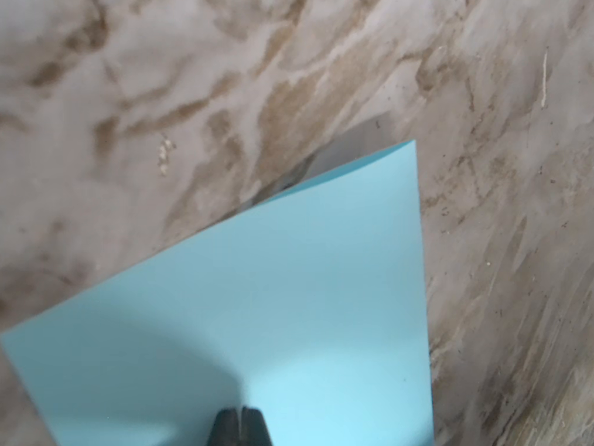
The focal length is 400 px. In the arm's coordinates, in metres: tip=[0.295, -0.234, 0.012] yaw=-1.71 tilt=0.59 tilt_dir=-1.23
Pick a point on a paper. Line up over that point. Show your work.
Paper: pixel (266, 296)
Where the gripper would land: (230, 429)
Error right in the image ≈ 0.009 m
Error up in the image ≈ 0.032 m
Image right, in the arm's axes = (cos(yaw), sin(yaw)) = (cos(-1.71), sin(-1.71)) = (-0.139, -0.990)
Image up, in the arm's axes = (-sin(yaw), cos(yaw)) = (0.990, -0.139)
Move = error right × image right + error up × image up = 0.009 × (-0.139, -0.990) + 0.032 × (0.990, -0.139) = (0.030, -0.013) m
Goal = tip + move = (0.295, -0.234) + (0.030, -0.013) = (0.325, -0.247) m
Length of the move = √(0.030² + (-0.013)²) = 0.033 m
Lined up to begin with (within 0.02 m)? 0.033 ≥ 0.02, so no
